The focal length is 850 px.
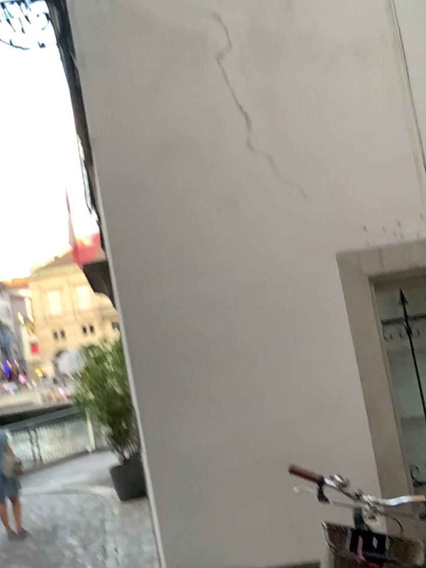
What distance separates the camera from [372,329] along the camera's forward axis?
4.68 meters

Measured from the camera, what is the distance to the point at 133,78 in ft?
15.5

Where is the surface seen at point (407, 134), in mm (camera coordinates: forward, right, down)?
(4703, 1061, -817)

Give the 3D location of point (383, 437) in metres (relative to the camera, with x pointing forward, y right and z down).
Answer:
(4.62, 0.92, 0.82)

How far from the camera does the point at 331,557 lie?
2.94 meters

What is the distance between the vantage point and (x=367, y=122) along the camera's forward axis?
471 cm

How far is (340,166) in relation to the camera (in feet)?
15.4

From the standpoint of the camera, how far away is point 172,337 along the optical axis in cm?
460

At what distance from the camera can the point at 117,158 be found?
4.68 metres

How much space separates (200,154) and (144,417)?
57.7 inches

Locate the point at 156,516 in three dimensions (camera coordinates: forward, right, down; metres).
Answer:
(4.57, -0.30, 1.25)

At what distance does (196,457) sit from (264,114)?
75.0 inches

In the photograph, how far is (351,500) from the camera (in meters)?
3.11

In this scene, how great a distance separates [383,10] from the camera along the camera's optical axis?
4779 mm

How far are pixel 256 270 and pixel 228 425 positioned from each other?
33.5 inches
